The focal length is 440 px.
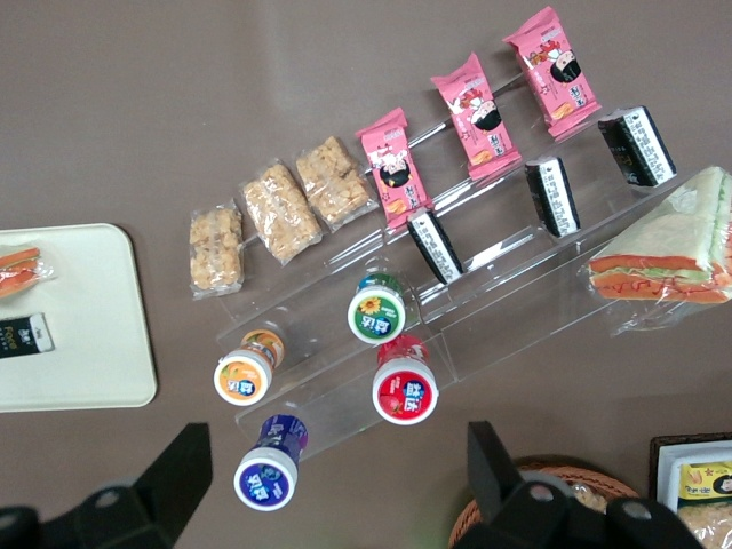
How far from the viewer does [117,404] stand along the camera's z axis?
2.093 feet

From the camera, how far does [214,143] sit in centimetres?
55.9

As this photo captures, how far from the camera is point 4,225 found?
596 millimetres

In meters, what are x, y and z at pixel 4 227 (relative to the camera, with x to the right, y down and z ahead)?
(-0.502, -0.066, 0.597)

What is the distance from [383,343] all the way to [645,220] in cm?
26.3

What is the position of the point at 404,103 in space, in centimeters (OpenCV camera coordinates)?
(4.0, -21.0, 53.6)

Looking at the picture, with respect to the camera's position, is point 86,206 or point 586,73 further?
point 86,206

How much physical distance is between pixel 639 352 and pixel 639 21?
1.335 feet

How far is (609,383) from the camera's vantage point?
593 mm

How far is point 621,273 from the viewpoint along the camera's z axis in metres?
0.38

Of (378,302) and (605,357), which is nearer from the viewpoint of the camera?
(378,302)

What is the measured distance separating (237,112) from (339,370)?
0.36m

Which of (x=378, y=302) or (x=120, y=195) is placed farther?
(x=120, y=195)

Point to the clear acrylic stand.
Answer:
(503, 309)

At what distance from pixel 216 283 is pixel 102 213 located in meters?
0.20

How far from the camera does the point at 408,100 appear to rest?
535 millimetres

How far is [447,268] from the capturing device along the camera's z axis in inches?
17.04

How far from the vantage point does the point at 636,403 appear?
59.6cm
